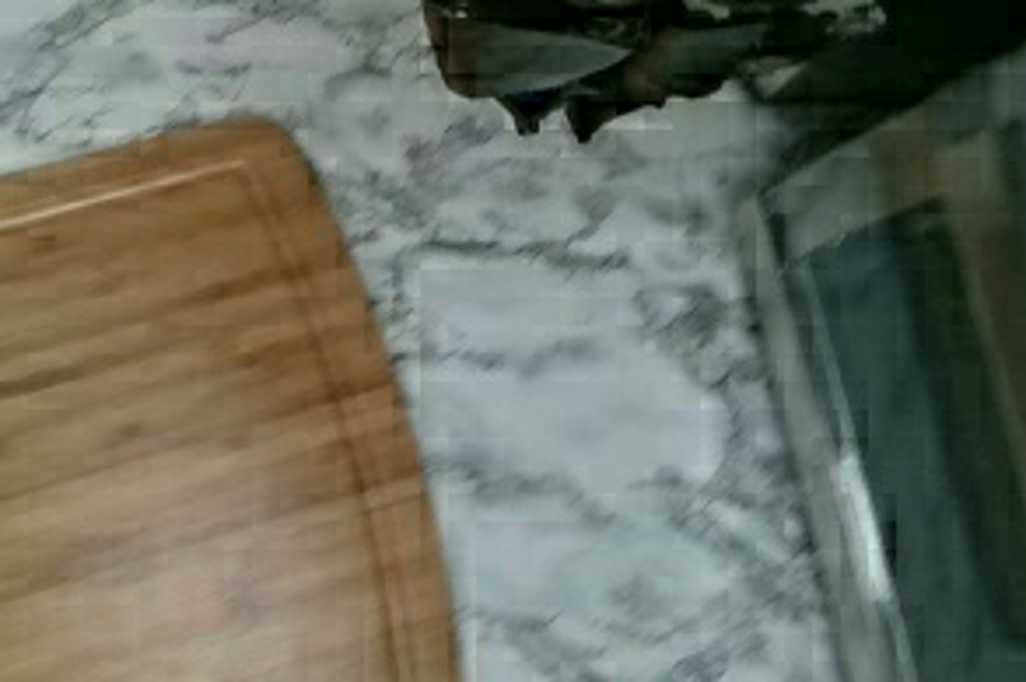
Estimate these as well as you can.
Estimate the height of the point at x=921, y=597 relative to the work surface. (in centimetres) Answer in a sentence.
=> Its height is 5.2cm.
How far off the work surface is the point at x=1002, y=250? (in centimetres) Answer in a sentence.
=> Its height is 21.3cm.
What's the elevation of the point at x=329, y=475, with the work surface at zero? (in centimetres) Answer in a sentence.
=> It's 1.7cm up.
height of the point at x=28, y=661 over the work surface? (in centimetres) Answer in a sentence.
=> It's 1.7cm up.
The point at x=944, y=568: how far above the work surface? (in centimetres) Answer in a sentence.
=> It's 5.8cm up.
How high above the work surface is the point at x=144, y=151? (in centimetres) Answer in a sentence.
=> It's 1.8cm up.
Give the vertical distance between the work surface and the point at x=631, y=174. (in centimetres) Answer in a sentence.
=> It's 0.0cm up.
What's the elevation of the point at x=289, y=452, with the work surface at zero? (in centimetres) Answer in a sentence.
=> Its height is 1.7cm.
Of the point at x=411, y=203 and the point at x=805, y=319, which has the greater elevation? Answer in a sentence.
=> It's the point at x=805, y=319.
